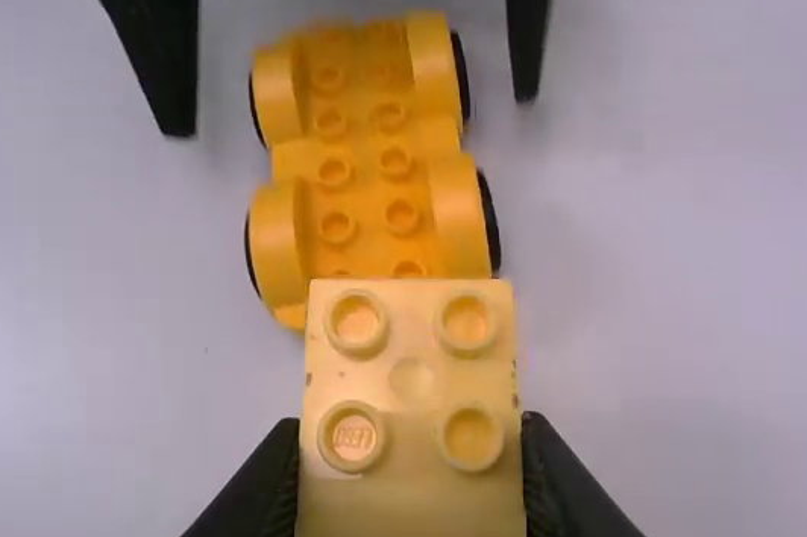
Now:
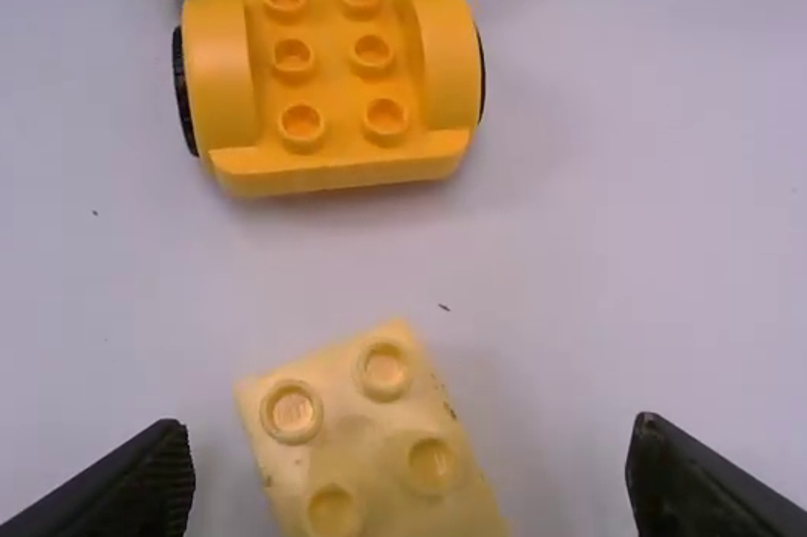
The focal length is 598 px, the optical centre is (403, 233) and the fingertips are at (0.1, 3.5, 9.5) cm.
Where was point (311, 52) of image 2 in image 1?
[350, 221]
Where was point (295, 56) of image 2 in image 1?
[340, 225]
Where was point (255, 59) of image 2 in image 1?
[308, 229]
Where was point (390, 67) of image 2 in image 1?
[415, 228]
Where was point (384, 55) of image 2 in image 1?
[410, 217]
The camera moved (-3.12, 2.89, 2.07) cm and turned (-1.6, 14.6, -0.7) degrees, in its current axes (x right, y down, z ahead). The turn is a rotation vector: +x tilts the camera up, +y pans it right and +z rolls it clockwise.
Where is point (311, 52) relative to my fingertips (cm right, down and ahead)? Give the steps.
Same point in image 1: (350, 221)
Lens distortion: small
Corrected for the turn = (350, 221) rotated by (1.6, -14.6, 0.7) degrees = (189, 201)
Parallax in y = 201 − 52 = 149 px
Pixels from centre = 201 − 233 = -32 px
Depth = (focal length × move down − pixels from centre × move ahead) / parallax = (598 × 2.89 − (-32) × 2.07) / 149 = (1728.22 − (-66.24)) / 149 = 1794.46 / 149 = 12.0 cm
Right of the camera = (x − centre x) × depth / focal length = (311 − 403) × 12.0 / 598 = -1.8 cm
Down from the camera = (y − centre y) × depth / focal length = (52 − 233) × 12.0 / 598 = -3.6 cm
From the fingertips = (right, down, depth) − fingertips = (-1.8, -3.6, 12.0) − (0.1, 3.5, 9.5) = (-1.9, -7.1, 2.5) cm
Between the fingers? no
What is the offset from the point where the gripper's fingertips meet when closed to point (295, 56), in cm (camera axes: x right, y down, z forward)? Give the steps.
Same point in image 1: (340, 225)
Lens distortion: small
Corrected for the turn = (340, 225) rotated by (1.6, -14.6, 0.7) degrees = (178, 205)
Parallax in y = 205 − 56 = 149 px
Pixels from centre = 205 − 233 = -28 px
Depth = (focal length × move down − pixels from centre × move ahead) / parallax = (598 × 2.89 − (-28) × 2.07) / 149 = (1728.22 − (-57.96)) / 149 = 1786.18 / 149 = 12.0 cm
Right of the camera = (x − centre x) × depth / focal length = (295 − 403) × 12.0 / 598 = -2.2 cm
Down from the camera = (y − centre y) × depth / focal length = (56 − 233) × 12.0 / 598 = -3.6 cm
From the fingertips = (right, down, depth) − fingertips = (-2.2, -3.6, 12.0) − (0.1, 3.5, 9.5) = (-2.3, -7.1, 2.5) cm
Between the fingers? no
